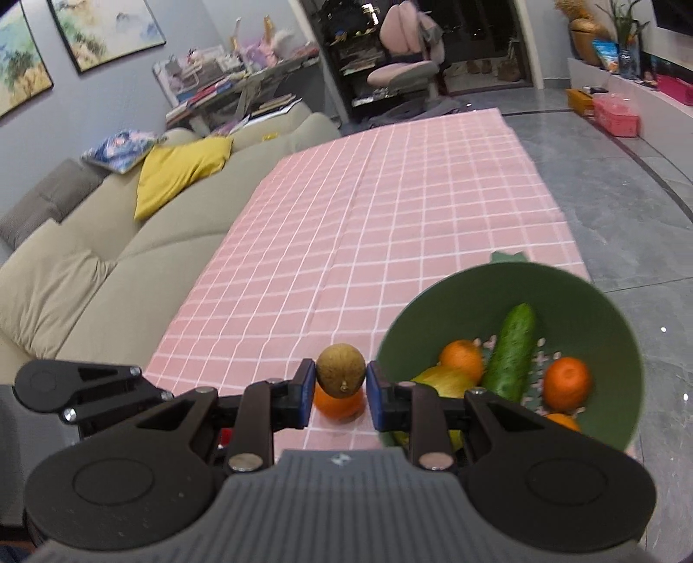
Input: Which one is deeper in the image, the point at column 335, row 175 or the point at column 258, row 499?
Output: Of the two, the point at column 258, row 499 and the point at column 335, row 175, the farther is the point at column 335, row 175.
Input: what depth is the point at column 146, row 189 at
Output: The point at column 146, row 189 appears at a camera distance of 1.131 m.
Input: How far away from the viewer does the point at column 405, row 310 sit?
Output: From where the picture was taken, the point at column 405, row 310 is about 0.250 m away.
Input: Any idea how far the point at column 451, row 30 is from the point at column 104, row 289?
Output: The Euclidean distance from the point at column 451, row 30 to the point at column 104, row 289 measures 3.817 m.
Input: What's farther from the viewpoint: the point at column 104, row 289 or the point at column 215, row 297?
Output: Between the point at column 104, row 289 and the point at column 215, row 297, the object deeper in the scene is the point at column 104, row 289.
